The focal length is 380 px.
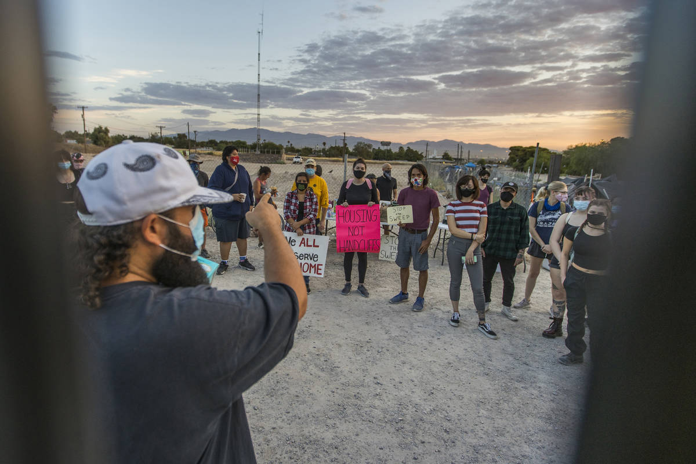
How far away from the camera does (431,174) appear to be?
2292cm

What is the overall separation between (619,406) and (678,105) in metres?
0.54

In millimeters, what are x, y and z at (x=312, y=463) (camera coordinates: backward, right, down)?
(-2832, -263, 1711)

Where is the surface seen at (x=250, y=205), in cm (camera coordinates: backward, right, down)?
(-673, -172, -46)

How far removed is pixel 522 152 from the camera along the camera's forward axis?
30672 mm

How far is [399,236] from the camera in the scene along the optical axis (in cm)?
588

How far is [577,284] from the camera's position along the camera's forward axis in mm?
4129

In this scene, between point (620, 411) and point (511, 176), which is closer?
point (620, 411)

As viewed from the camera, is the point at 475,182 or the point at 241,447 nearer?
the point at 241,447

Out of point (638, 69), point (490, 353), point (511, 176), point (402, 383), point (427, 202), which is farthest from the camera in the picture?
point (511, 176)

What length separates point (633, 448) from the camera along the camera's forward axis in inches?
28.4

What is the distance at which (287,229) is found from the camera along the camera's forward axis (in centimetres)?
692

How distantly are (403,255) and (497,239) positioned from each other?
1.33 m

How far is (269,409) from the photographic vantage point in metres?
3.40

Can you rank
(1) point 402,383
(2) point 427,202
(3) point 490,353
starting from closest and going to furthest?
(1) point 402,383 < (3) point 490,353 < (2) point 427,202

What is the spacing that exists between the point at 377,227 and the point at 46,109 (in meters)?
5.69

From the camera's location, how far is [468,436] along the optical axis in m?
3.14

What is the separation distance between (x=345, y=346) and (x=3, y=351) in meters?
3.93

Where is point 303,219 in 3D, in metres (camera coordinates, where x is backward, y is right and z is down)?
(-6.22, -0.73, -0.20)

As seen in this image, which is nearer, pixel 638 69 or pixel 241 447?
pixel 638 69

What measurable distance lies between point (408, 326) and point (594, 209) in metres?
2.59

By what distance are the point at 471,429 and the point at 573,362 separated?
1830 mm

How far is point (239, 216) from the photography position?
6621mm
